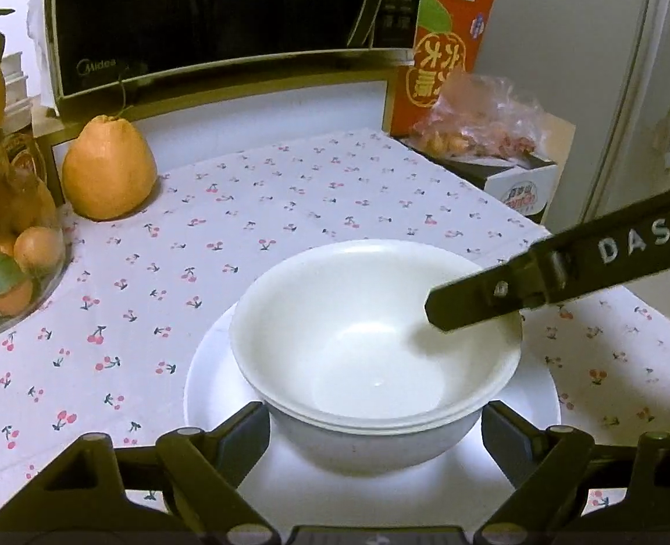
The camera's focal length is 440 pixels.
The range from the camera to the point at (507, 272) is 13.7 centimeters.
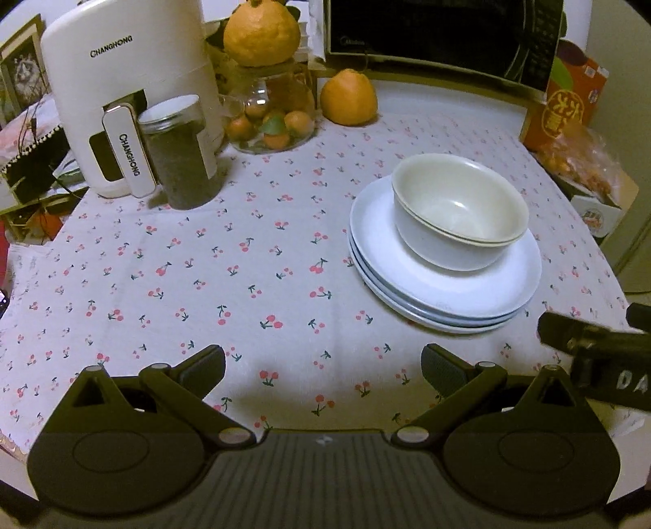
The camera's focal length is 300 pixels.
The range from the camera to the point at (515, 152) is 44.4 centimeters.
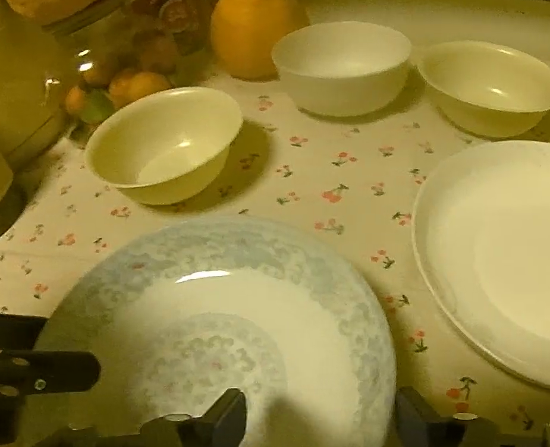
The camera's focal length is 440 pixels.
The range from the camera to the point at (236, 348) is 20.6 centimeters.
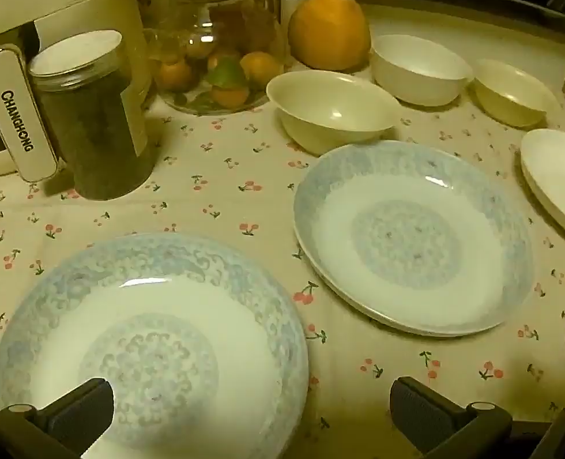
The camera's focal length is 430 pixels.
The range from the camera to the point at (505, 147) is 40.5 centimeters.
